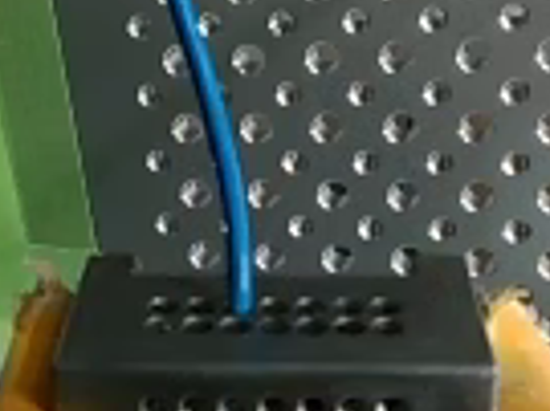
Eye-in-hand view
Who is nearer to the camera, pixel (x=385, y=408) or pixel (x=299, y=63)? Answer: Pixel (x=385, y=408)
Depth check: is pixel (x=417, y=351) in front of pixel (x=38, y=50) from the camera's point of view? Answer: Yes
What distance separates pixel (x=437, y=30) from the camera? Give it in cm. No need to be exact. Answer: Roughly 31 cm
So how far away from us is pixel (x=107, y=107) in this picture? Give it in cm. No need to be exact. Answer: Roughly 35 cm
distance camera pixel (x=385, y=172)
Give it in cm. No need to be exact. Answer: Roughly 34 cm
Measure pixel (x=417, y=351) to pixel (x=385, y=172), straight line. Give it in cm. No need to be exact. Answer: Roughly 22 cm
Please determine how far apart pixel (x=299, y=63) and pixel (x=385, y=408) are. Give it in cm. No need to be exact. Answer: Roughly 22 cm
